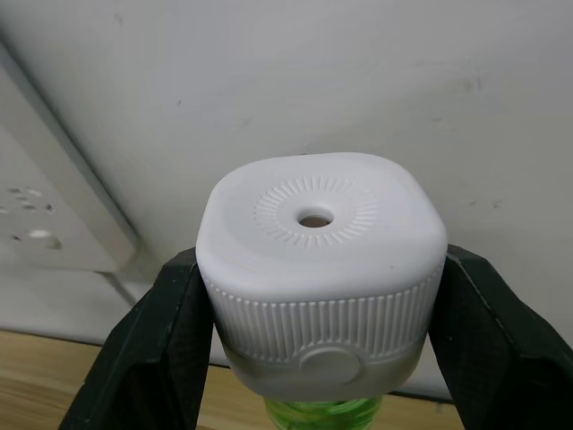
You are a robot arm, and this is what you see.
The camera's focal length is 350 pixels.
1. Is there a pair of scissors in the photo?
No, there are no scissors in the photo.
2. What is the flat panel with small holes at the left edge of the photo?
a power outlet or power strip
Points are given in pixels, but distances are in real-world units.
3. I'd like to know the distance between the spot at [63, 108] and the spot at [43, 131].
2.7 centimeters
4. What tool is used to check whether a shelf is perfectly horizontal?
a spirit level
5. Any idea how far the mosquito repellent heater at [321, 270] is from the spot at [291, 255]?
0.7 centimeters
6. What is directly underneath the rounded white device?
A clear green part is under the white device.
